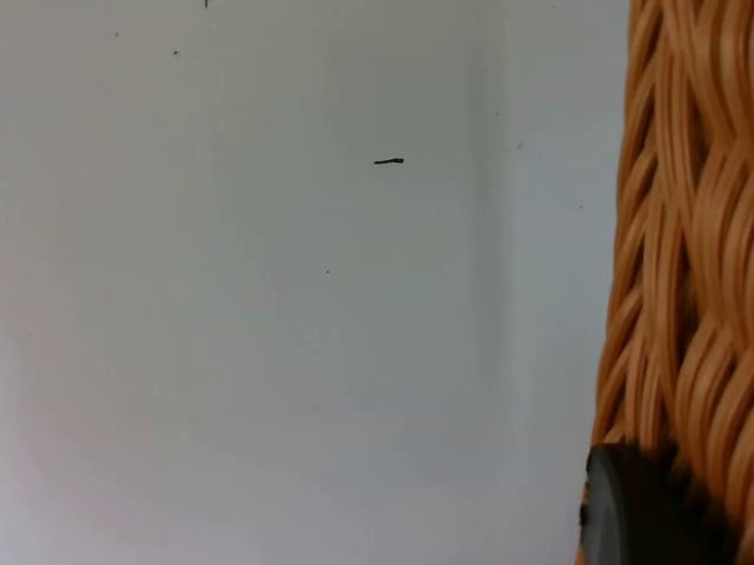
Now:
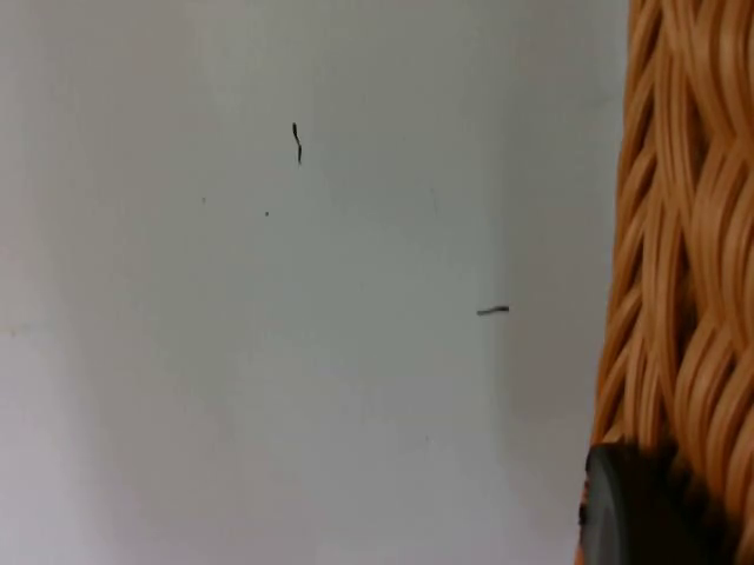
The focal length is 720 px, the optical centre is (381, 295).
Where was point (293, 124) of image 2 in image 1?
out of view
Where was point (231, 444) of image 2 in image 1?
[148, 267]
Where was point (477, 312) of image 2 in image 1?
[376, 162]
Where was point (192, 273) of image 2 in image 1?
[108, 105]
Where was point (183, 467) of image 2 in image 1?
[103, 285]
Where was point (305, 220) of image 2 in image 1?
[213, 63]
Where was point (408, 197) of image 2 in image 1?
[310, 48]
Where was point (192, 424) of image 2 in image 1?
[111, 245]
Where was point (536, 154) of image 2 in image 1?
[429, 17]
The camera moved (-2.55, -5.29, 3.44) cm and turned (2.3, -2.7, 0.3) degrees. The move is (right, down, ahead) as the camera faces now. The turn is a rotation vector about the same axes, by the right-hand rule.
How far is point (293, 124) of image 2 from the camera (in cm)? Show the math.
Match in image 1: out of view, so can't triangulate
Depth ≈ 25.3 cm
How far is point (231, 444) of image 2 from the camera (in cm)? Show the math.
Match in image 1: (148, 267)
Lens distortion: small
With the camera's turn undone = (148, 267) rotated by (-2.3, 2.7, -0.3) degrees = (185, 297)
Shift in y = 297 - 444 = -147 px
Pixels from centre = 297 - 295 = 2 px
Depth = (focal length × move down - pixels from centre × move ahead) / shift = (720 × (-5.29) - 2 × 3.44) / (-147) = (-3808.8 - 6.88) / (-147) = -3815.68 / (-147) = 26.0 cm
